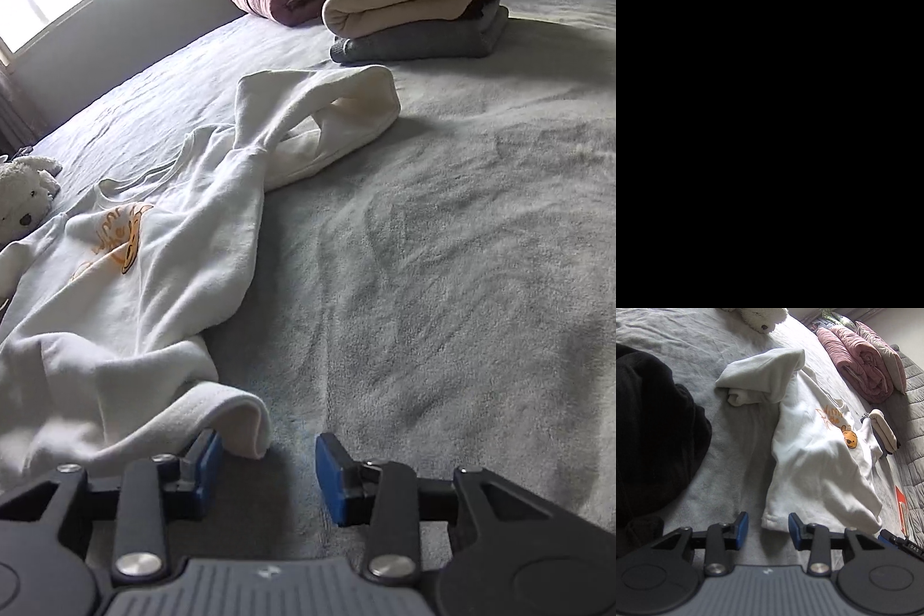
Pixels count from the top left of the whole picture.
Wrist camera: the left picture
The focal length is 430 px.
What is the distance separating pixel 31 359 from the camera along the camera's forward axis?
23.8 centimetres

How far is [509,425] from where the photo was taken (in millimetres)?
144

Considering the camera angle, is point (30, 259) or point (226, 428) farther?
point (30, 259)

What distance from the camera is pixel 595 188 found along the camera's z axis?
200 millimetres

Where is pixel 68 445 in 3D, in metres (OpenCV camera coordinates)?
(-0.101, 0.057, 0.155)

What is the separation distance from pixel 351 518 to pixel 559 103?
0.325 metres

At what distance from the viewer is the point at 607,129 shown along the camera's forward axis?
0.734 feet

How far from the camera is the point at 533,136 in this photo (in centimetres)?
24.5

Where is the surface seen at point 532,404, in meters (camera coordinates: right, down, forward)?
(0.086, 0.035, 0.145)

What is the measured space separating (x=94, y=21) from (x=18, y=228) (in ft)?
7.002

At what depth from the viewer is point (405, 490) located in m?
0.080

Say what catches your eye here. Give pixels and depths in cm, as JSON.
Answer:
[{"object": "white plush dog", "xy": [10, 206], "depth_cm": 52.4}, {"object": "grey bedcover", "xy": [496, 252], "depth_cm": 19.9}]

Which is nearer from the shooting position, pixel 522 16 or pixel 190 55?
pixel 522 16

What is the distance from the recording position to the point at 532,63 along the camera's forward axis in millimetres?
319

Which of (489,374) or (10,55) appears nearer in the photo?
(489,374)

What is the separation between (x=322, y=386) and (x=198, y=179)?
0.246m

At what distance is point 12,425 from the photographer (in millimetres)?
238

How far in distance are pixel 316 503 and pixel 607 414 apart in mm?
117
